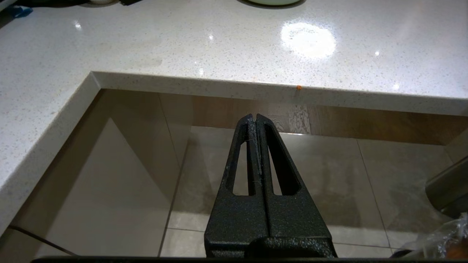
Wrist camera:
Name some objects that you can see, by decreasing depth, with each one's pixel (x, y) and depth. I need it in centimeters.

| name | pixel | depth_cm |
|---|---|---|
| metal trash can | [447, 191] | 109.2 |
| clear plastic bag | [450, 240] | 75.8 |

